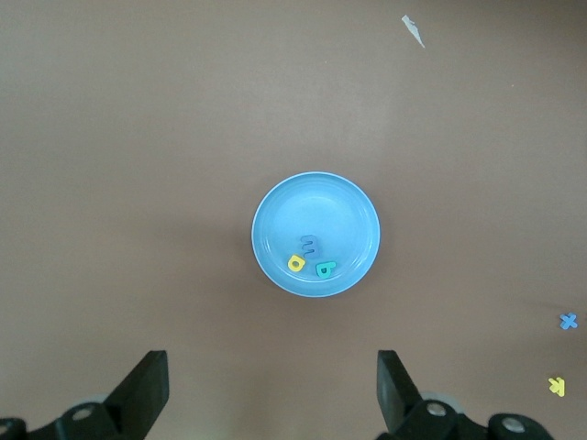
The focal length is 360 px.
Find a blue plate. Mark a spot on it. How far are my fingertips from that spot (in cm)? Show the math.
Where the fingertips would meet: pixel (274, 358), depth ≈ 16.4 cm
Blue plate: pixel (315, 234), depth ≈ 56.6 cm
Forward = object depth - fingertip depth = 56.6 - 16.4 = 40.2 cm
Right of the fingertips ≈ 4.0 cm
Down from the fingertips ≈ -4.6 cm
Total distance = sqrt(forward^2 + right^2 + down^2) = sqrt(40.2^2 + 4.0^2 + (-4.6)^2) = 40.7 cm
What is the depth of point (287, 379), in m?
0.61
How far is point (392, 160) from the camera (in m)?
0.55
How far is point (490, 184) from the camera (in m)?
0.56
